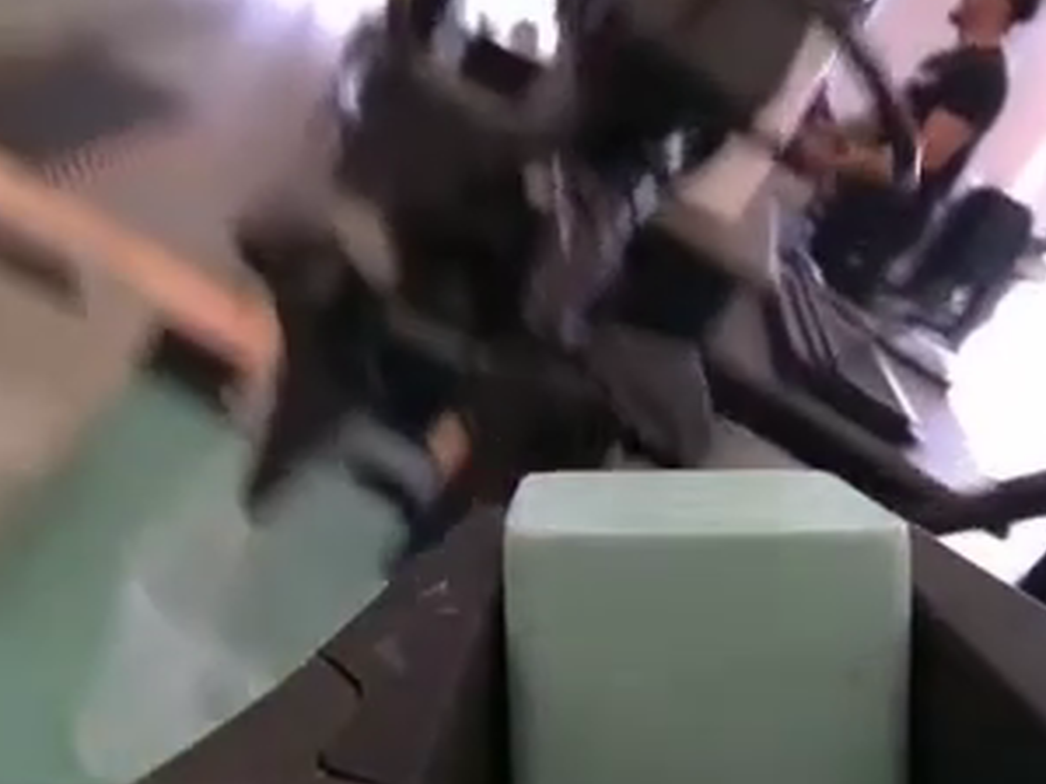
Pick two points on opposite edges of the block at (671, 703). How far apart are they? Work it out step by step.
Actual size ≈ 2.9 cm
Endpoints: (509, 703), (907, 703)
Apparent size = 907 − 509 = 398 px
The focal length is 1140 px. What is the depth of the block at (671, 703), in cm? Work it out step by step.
Distance = focal length × actual size ÷ apparent size = 1140 × 2.9 ÷ 398 = 8.3 cm
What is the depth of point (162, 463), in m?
0.557
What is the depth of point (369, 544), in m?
0.560
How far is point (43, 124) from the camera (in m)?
2.898
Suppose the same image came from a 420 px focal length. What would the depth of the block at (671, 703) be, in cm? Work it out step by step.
Distance = focal length × actual size ÷ apparent size = 420 × 2.9 ÷ 398 = 3.1 cm
